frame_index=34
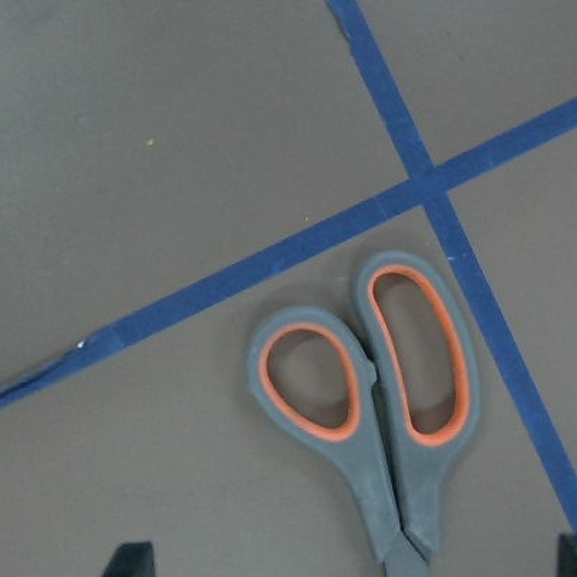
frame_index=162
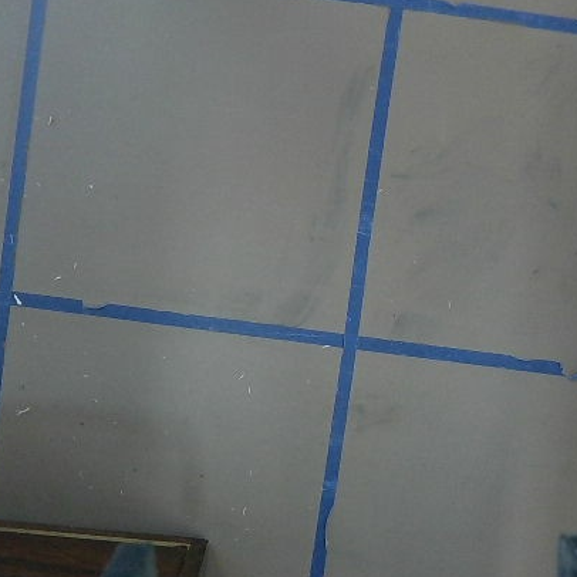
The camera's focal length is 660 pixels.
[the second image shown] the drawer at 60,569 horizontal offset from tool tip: 16.4 cm to the left
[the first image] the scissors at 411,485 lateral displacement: 2.4 cm to the right
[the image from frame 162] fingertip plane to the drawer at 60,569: 23.5 cm
